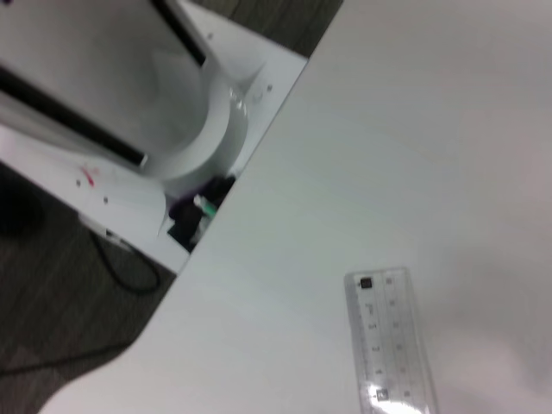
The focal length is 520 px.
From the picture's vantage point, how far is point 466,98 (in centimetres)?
26.0

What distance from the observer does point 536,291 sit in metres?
0.24

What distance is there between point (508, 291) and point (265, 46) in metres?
0.70

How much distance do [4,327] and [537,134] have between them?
1269mm

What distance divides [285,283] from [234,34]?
70.0 cm

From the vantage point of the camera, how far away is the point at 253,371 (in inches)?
9.98

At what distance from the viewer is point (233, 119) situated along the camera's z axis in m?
0.76

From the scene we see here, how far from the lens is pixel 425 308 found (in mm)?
244

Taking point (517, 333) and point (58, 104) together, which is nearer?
point (517, 333)

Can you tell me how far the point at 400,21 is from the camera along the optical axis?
0.28 metres

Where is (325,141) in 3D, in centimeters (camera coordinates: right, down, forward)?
(2.3, -3.5, 26.9)

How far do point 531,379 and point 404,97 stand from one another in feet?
0.47

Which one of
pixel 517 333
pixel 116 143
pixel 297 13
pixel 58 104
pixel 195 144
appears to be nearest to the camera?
pixel 517 333

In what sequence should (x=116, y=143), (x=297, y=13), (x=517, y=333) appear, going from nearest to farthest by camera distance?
(x=517, y=333)
(x=116, y=143)
(x=297, y=13)

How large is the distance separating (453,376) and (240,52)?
723 millimetres

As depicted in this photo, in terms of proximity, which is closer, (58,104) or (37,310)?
(58,104)

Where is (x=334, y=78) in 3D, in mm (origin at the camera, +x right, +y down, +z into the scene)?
(28, -68, 275)

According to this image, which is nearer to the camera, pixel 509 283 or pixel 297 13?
pixel 509 283

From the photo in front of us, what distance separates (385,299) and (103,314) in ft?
3.42

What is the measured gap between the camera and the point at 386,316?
24.6 centimetres

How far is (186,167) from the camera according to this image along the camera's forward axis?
2.404 feet

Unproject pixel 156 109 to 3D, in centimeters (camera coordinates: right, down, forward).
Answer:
(-17.2, -13.5, 72.3)

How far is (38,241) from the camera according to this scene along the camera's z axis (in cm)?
124.0
